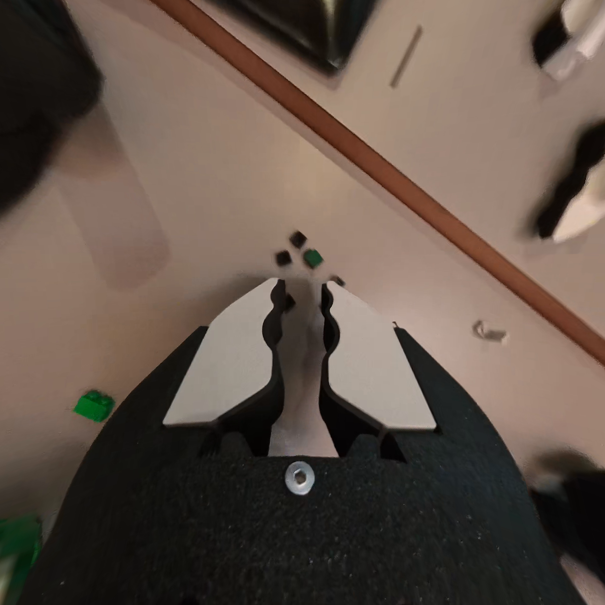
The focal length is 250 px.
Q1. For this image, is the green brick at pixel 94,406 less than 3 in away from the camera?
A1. no

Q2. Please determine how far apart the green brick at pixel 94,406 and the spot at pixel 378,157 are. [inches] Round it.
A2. approximately 9 in

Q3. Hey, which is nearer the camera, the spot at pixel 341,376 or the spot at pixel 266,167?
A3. the spot at pixel 341,376

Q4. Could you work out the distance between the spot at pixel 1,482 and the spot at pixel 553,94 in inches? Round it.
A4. approximately 16 in

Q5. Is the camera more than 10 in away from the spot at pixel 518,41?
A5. no

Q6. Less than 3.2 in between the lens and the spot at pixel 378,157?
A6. no

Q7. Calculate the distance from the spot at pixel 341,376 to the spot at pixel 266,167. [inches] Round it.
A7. approximately 6 in

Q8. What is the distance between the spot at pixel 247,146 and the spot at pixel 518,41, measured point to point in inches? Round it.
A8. approximately 7 in

